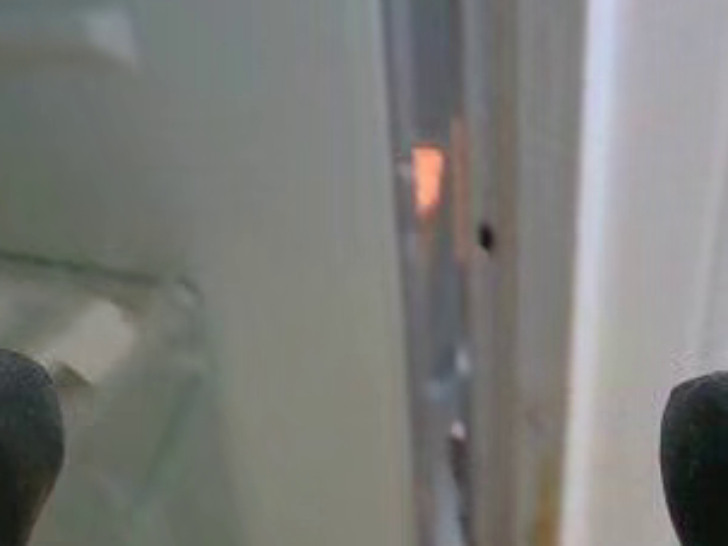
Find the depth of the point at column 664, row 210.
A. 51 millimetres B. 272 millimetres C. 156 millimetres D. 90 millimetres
B
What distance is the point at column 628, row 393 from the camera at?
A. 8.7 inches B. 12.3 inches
B
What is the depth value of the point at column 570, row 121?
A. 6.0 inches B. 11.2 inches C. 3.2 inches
B
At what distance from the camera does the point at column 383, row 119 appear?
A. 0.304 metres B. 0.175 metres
A
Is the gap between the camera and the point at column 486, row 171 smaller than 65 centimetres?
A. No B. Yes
B
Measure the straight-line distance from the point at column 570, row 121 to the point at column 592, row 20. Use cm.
3.0 centimetres
